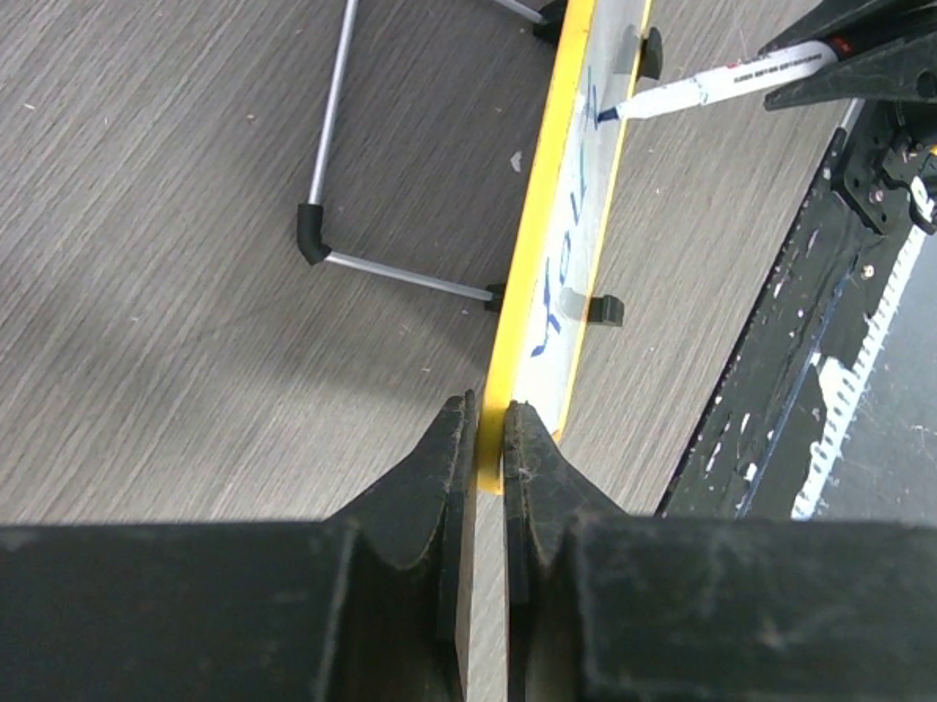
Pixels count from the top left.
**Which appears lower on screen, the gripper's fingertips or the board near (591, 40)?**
The gripper's fingertips are lower in the photo.

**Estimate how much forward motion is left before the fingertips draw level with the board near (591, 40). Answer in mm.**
Close to 68 millimeters.

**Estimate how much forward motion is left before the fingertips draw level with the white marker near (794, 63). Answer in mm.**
Close to 123 millimeters.

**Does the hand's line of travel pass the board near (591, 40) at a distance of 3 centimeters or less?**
no

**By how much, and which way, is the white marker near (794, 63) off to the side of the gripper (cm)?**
9.8 centimeters to the right, roughly.

